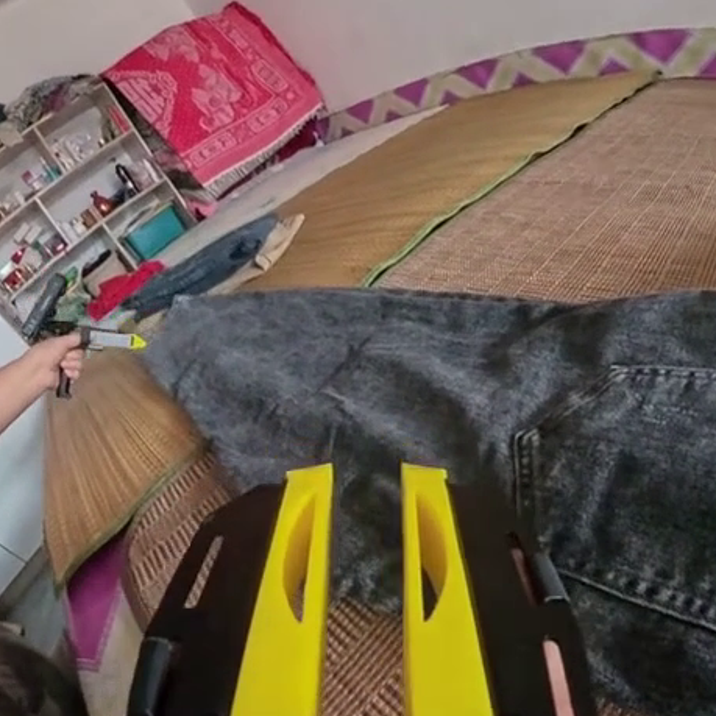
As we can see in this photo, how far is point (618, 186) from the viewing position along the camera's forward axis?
620mm

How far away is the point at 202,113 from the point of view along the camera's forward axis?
2.641 m

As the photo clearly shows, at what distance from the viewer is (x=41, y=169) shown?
2.499 metres

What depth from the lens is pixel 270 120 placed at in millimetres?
2810

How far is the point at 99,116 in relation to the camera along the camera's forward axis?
8.648 feet

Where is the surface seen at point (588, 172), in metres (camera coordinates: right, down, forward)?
(0.392, -0.345, 0.709)

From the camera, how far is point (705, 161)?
0.602 m

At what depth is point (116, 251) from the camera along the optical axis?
2.867 meters

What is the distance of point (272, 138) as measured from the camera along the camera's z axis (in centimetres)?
283.4

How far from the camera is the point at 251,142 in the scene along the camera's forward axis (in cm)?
279.3

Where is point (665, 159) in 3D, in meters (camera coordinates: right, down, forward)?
(0.522, -0.382, 0.656)
